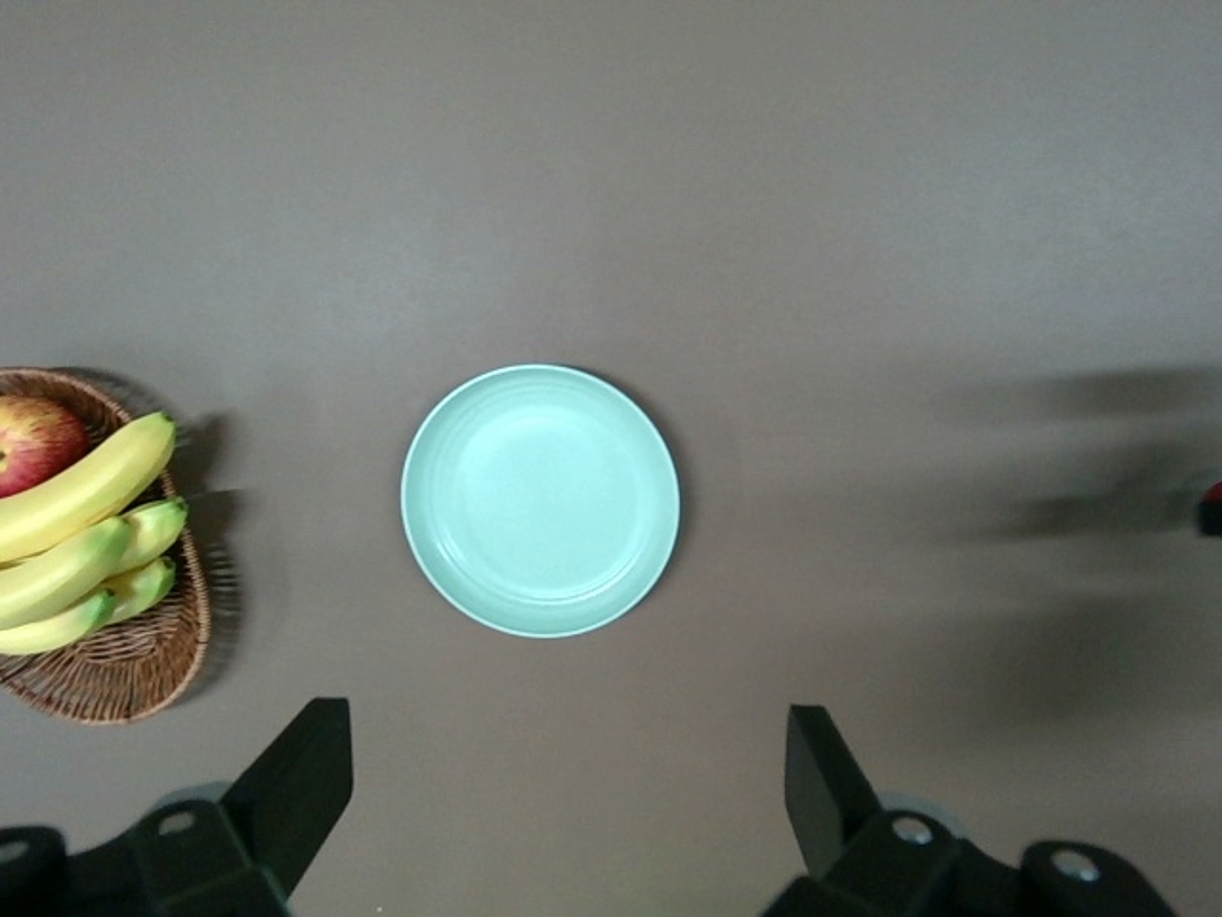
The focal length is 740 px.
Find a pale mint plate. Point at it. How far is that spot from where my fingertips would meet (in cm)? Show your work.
Where the fingertips would meet: pixel (570, 746), depth ≈ 16.4 cm
Pale mint plate: pixel (541, 482), depth ≈ 54.5 cm
Ahead = object depth - fingertip depth = 54.5 - 16.4 = 38.1 cm
Right of the fingertips ≈ -4.5 cm
Down from the fingertips ≈ -5.1 cm
Straight-line distance = √(ahead² + right² + down²) = √(38.1² + (-4.5)² + (-5.1)²) = 38.7 cm
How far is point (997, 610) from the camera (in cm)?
54.2
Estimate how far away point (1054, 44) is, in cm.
47.0
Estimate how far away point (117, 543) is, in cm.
49.3
